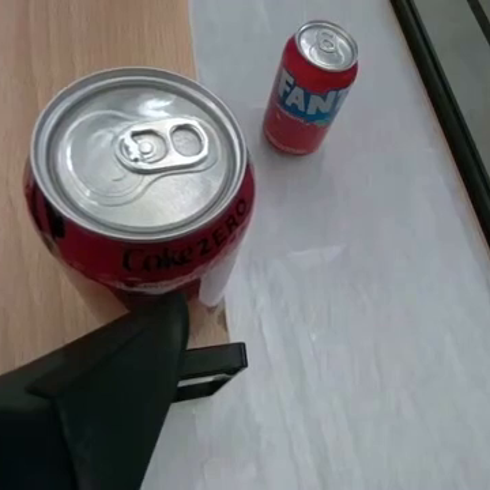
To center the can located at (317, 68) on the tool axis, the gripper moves 0 centimeters to the left and 6 centimeters up.
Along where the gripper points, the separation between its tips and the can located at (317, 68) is 29 centimeters.
